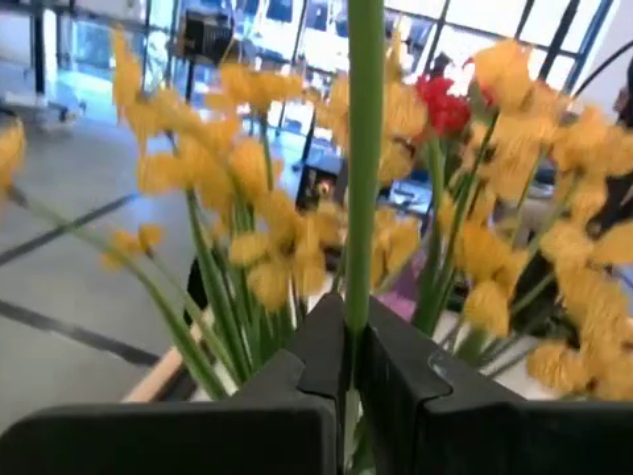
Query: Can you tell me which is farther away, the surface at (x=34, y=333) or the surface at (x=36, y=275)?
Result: The surface at (x=36, y=275)
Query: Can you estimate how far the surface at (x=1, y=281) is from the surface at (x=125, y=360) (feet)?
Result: Roughly 2.3 feet
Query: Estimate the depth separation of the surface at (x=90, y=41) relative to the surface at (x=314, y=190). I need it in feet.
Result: Roughly 5.5 feet
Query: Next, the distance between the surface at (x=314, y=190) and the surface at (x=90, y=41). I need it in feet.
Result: Roughly 10.6 feet
